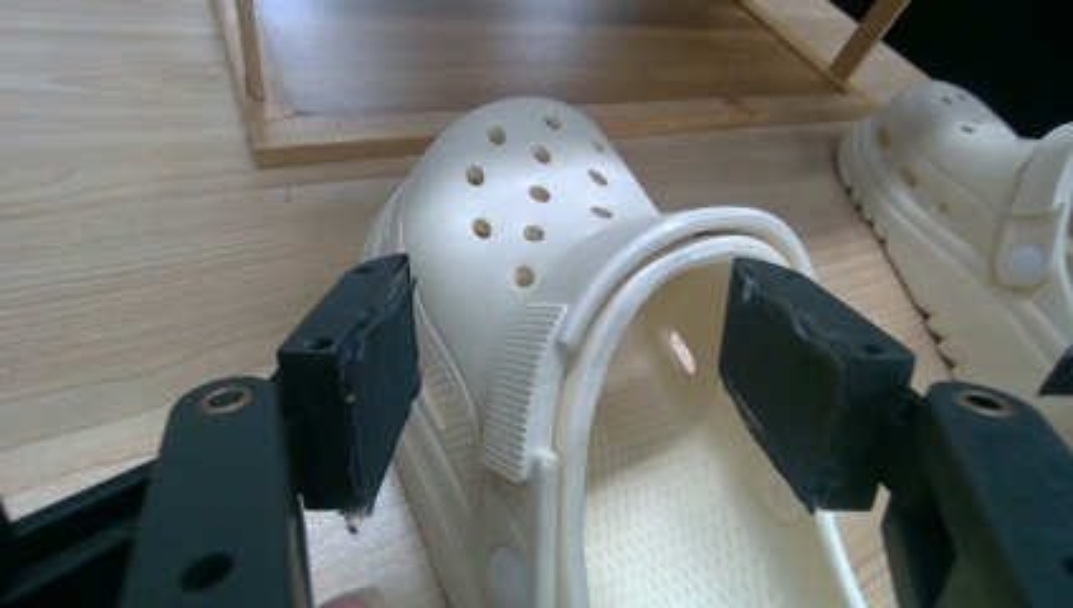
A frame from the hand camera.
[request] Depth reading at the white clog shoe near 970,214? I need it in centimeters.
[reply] 28.5
